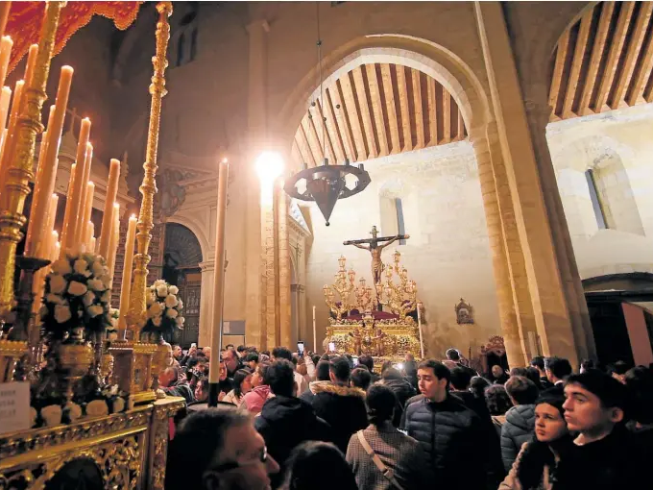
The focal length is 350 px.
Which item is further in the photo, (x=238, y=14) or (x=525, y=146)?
(x=238, y=14)

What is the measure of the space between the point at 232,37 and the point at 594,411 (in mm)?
11478

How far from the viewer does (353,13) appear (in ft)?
27.7

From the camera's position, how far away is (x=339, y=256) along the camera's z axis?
12937 mm

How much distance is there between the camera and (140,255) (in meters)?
1.50

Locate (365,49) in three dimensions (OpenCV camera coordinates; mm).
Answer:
(922, -4630, 8210)

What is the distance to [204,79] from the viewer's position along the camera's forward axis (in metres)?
10.0

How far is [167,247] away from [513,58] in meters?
9.52

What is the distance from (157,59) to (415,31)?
25.6 feet

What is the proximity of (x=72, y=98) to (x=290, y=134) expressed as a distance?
19.1 feet

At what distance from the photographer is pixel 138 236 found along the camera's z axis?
5.06 ft

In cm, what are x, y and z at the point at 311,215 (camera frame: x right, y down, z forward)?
(-58, -115, 1363)

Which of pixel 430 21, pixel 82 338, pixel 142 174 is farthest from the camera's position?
pixel 142 174

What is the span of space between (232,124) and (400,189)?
672 centimetres

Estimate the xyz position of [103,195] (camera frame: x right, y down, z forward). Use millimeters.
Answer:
(-5310, -1176, 8250)

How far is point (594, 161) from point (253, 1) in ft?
37.0

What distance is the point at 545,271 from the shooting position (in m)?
5.72

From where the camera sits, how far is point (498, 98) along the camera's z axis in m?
6.69

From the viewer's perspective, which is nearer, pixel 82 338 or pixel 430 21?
pixel 82 338

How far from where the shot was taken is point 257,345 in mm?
7143

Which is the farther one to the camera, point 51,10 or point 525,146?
point 525,146

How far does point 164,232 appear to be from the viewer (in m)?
9.57

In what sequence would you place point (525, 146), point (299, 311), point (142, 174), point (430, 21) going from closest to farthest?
point (525, 146) < point (430, 21) < point (142, 174) < point (299, 311)
